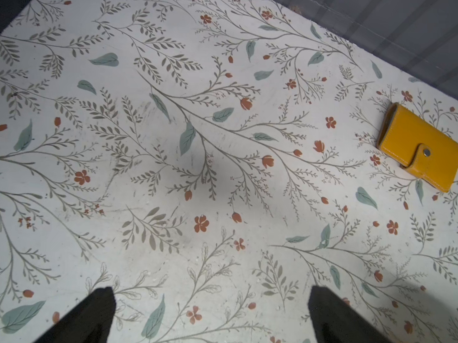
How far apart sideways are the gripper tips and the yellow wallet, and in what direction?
Right by 0.280 metres.
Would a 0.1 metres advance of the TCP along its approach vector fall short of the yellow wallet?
Yep.
